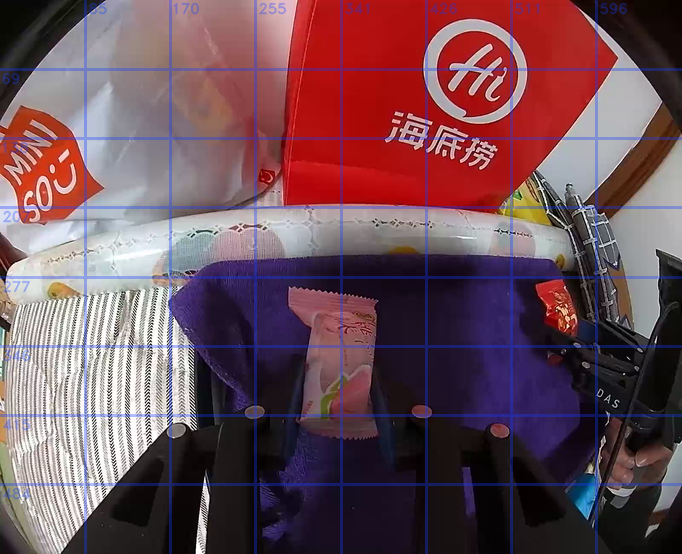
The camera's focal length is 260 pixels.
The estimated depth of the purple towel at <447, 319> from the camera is 18.0 cm.
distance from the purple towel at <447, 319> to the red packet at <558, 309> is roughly 10.5 cm
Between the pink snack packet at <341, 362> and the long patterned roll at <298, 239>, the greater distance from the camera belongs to the long patterned roll.
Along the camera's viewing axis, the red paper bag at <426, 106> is 13.2 cm out.
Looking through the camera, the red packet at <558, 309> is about 16.0 cm away.
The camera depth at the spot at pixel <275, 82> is 17.8 cm.
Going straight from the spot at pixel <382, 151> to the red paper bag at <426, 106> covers 4.8 cm.
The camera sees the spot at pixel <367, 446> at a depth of 13.1 cm.
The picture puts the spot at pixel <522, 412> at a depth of 15.8 cm.
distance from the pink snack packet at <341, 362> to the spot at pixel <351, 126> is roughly 14.4 cm
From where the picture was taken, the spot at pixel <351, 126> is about 14.6 cm away.
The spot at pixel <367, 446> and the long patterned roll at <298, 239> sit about 12.4 cm from each other.
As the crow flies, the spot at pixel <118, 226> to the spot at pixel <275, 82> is 18.3 cm.
